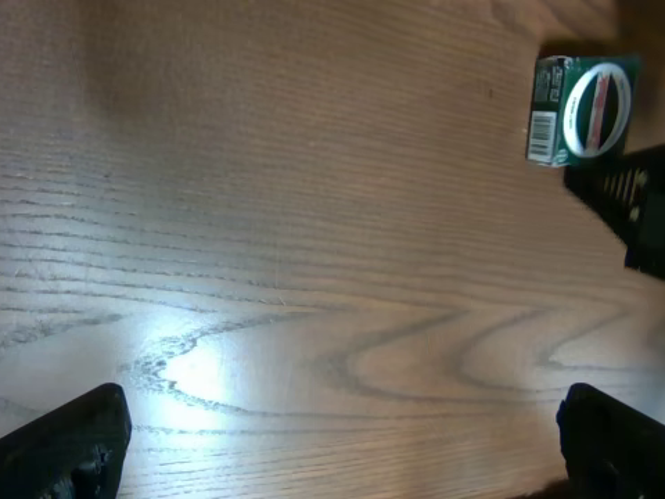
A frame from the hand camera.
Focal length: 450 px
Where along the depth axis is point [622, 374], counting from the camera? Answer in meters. About 0.43 meters.
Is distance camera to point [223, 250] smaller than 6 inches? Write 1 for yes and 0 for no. 0
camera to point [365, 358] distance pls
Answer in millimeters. About 302 millimeters.
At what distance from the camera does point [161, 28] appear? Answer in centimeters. About 20 centimeters.
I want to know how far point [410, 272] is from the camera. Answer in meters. About 0.29 meters.
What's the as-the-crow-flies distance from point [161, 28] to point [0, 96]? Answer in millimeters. About 71 millimeters.
